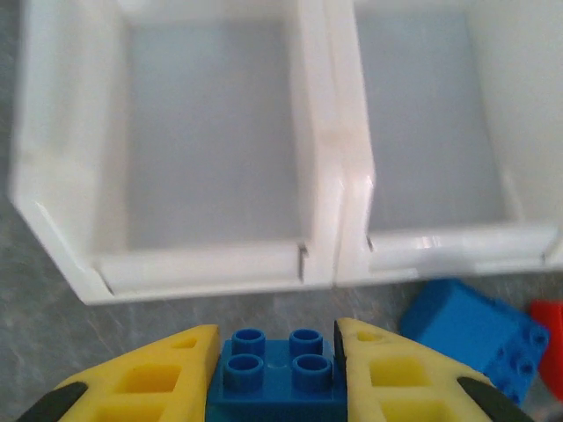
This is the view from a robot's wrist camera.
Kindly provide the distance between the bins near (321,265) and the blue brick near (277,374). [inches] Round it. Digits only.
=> 3
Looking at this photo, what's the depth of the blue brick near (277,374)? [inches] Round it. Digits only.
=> 3
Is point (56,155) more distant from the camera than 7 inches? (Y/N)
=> N
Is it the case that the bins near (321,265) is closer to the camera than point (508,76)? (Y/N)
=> Y
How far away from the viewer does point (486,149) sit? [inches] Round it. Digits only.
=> 8
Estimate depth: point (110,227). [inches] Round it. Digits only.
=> 7
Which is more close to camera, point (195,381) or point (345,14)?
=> point (195,381)
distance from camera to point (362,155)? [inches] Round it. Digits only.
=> 5
